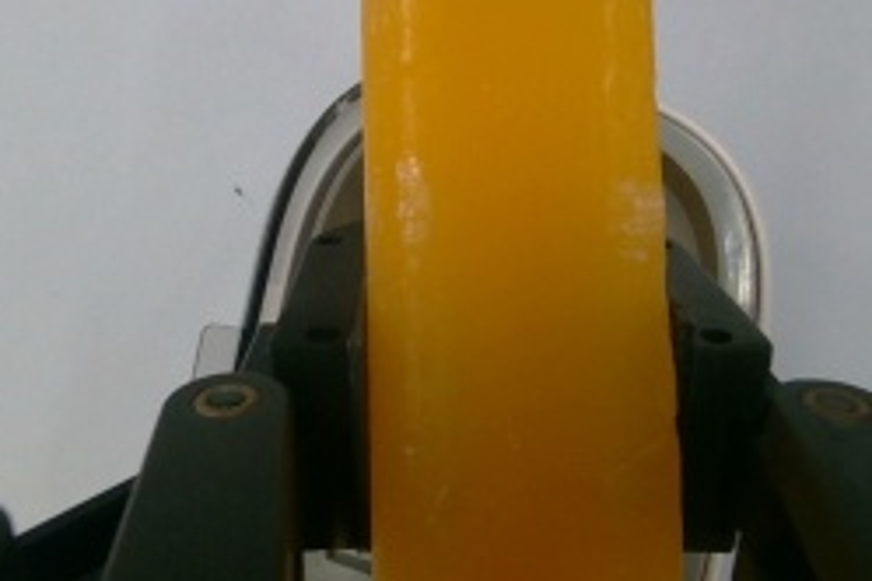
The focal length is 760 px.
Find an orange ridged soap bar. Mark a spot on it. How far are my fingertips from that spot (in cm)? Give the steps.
Where the fingertips would meet: pixel (471, 271), depth ≈ 10.8 cm
Orange ridged soap bar: pixel (516, 309), depth ≈ 8.2 cm
Ahead = object depth - fingertip depth = 8.2 - 10.8 = -2.6 cm
Right of the fingertips ≈ 0.4 cm
Down from the fingertips ≈ 0.5 cm
Distance = √(ahead² + right² + down²) = √((-2.6)² + 0.4² + 0.5²) = 2.7 cm
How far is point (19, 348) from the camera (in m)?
0.186
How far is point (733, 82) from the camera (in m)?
0.181
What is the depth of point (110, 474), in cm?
18.3
